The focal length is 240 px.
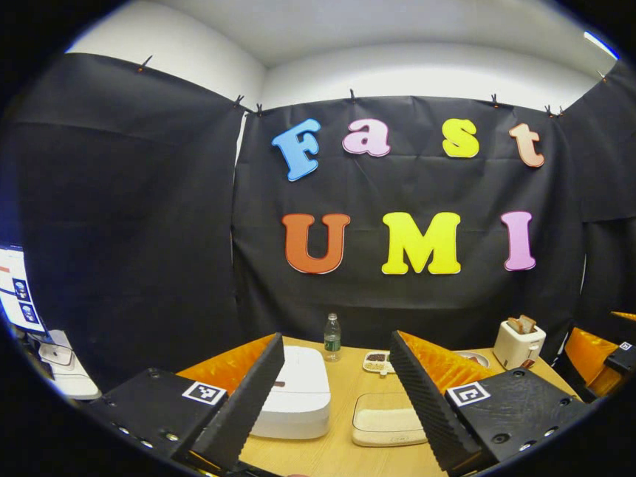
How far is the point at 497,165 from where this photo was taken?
2.501ft

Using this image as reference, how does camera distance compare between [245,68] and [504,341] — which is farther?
[245,68]

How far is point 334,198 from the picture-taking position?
3.318 ft

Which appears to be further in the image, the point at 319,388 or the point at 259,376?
the point at 319,388

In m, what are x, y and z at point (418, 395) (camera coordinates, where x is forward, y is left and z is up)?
(0.081, -0.044, -0.086)

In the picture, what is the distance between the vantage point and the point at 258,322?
42.53 inches

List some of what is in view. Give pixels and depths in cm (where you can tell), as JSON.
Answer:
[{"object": "rice tray", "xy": [388, 428]}, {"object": "cooker", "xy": [295, 402], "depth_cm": 32.9}, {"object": "table", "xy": [332, 455]}]

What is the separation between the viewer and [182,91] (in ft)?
2.477

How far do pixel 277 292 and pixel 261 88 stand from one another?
1811 millimetres

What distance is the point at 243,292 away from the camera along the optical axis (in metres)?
1.095

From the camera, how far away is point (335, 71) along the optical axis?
1.369 m

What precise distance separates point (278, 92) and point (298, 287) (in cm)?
161.9

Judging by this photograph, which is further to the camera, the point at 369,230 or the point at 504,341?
the point at 369,230

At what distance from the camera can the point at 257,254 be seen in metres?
1.073

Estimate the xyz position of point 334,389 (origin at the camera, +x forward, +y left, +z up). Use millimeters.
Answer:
(543, -30, -490)

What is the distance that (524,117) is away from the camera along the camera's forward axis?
27.09 inches

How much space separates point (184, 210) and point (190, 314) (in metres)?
0.496

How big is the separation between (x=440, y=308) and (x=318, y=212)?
700mm
